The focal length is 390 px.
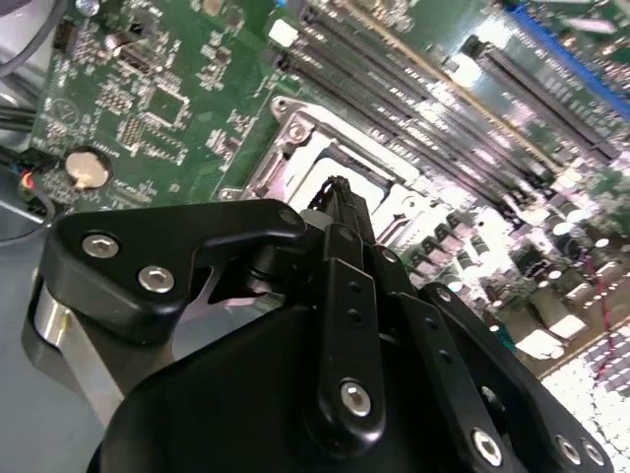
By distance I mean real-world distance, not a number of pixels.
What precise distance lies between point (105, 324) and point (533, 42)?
19.2 cm

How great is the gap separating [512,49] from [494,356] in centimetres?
13.7

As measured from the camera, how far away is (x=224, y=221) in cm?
10.1

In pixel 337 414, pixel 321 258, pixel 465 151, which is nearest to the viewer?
pixel 337 414

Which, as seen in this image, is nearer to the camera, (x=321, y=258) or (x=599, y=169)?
(x=321, y=258)

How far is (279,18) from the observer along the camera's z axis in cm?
15.0

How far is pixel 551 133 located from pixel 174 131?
18.4cm

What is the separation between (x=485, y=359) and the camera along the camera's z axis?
0.10 metres

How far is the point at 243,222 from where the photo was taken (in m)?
0.10

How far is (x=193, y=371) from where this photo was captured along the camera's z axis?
6.5 centimetres

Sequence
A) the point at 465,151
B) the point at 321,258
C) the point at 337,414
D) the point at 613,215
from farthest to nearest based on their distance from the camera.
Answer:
the point at 613,215
the point at 465,151
the point at 321,258
the point at 337,414

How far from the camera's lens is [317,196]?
0.17 metres

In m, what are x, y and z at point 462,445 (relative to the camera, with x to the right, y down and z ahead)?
(0.025, 0.035, 0.064)

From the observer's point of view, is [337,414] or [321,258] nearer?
[337,414]

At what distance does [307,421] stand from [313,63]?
0.487 ft

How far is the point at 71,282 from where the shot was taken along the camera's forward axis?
70 mm

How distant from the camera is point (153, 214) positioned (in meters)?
0.09

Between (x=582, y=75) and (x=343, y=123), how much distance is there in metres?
0.11

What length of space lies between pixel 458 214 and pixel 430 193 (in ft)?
0.07

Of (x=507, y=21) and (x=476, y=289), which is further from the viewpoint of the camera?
(x=476, y=289)

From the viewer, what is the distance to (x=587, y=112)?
0.18 metres

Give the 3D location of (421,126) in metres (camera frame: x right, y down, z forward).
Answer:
(0.051, -0.051, 0.186)

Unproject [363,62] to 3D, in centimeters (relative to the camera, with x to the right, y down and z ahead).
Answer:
(2.2, -7.4, 16.9)
